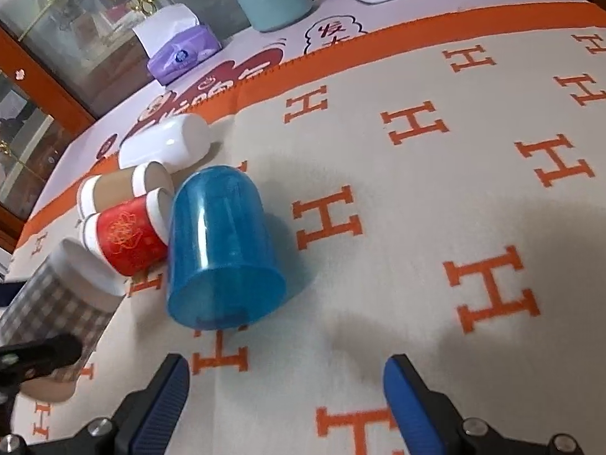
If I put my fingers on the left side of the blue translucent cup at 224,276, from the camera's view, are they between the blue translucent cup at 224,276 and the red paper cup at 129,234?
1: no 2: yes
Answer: 2: yes
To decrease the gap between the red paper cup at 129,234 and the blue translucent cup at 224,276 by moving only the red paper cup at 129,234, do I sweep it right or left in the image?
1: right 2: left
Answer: 1: right
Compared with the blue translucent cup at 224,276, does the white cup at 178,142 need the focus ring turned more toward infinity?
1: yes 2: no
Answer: 1: yes
